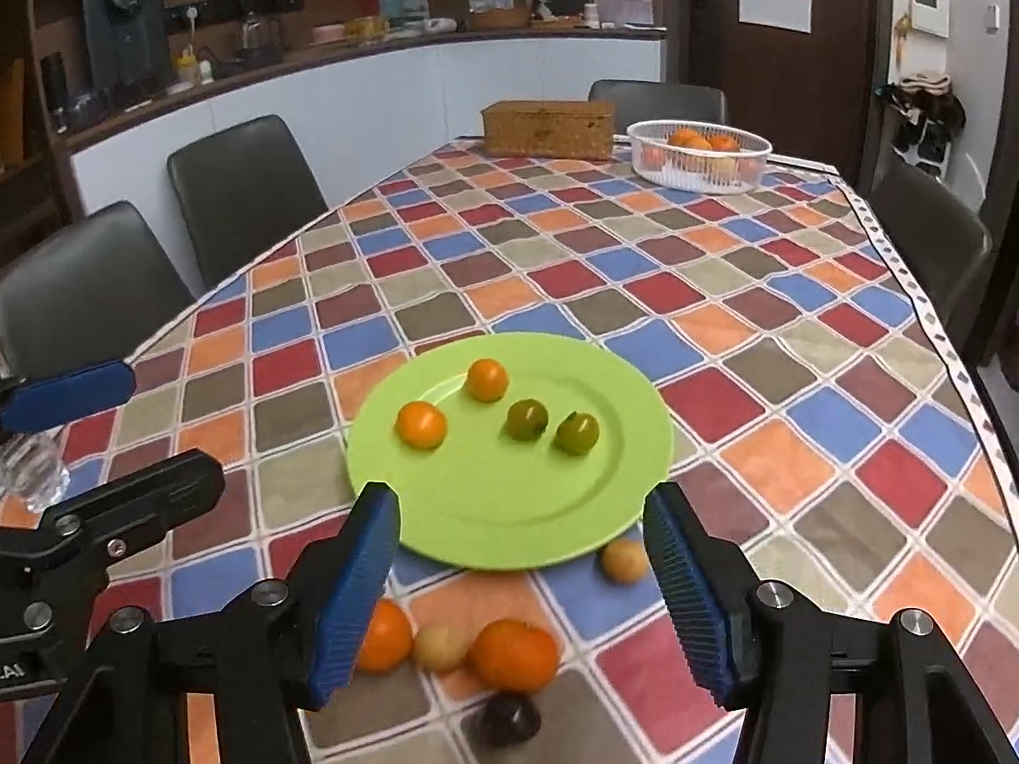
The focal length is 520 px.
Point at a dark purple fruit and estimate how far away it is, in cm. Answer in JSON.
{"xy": [511, 720], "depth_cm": 19.0}
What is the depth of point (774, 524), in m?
0.29
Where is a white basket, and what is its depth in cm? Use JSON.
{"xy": [680, 168], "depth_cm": 78.8}
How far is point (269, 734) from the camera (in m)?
0.05
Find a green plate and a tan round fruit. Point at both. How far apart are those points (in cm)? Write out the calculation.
Green plate: at (487, 499), depth ~ 31.8 cm
Tan round fruit: at (440, 648), depth ~ 22.0 cm
Gap in the image plane ~ 5.3 cm
Depth gap = 31.8 - 22.0 = 9.8 cm
Straight-line distance = sqrt(gap in the image plane**2 + depth gap**2) = sqrt(5.3**2 + 9.8**2) = 11.1 cm
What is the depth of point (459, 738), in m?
0.20
